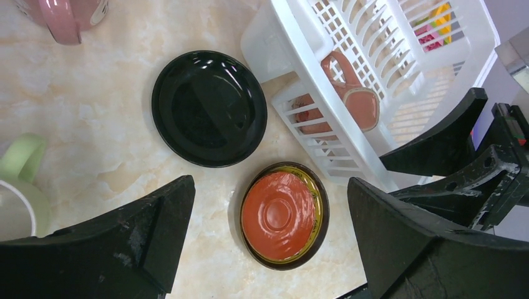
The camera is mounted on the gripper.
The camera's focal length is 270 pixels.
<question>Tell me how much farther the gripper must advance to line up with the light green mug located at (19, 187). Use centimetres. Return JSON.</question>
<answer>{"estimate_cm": 3.0}</answer>
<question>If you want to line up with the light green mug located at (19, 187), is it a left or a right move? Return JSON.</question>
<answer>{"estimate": "left"}</answer>
